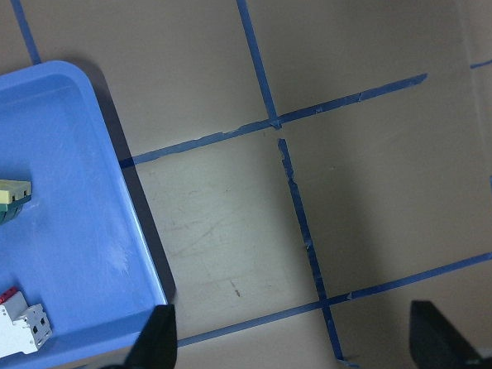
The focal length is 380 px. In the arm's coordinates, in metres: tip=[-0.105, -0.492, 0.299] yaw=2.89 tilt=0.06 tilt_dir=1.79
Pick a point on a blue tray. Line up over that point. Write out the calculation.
Blue tray: pixel (74, 253)
Spot straight below the gripper: (264, 181)
Gap right in the image ≈ -0.232 m
Gap up in the image ≈ -0.085 m
Image right, in the arm's axes = (cos(yaw), sin(yaw)) = (cos(2.89), sin(2.89)) = (-0.969, 0.249)
Image up, in the arm's axes = (-sin(yaw), cos(yaw)) = (-0.249, -0.969)
Move = gap right * image right + gap up * image up = -0.232 * (-0.969, 0.249) + (-0.085) * (-0.249, -0.969) = (0.246, 0.025) m
Goal = tip + move = (-0.105, -0.492) + (0.246, 0.025) = (0.141, -0.467) m
Distance to move = sqrt(0.246^2 + 0.025^2) = 0.247 m
Lined up already (within 0.02 m)? 0.247 >= 0.02, so no
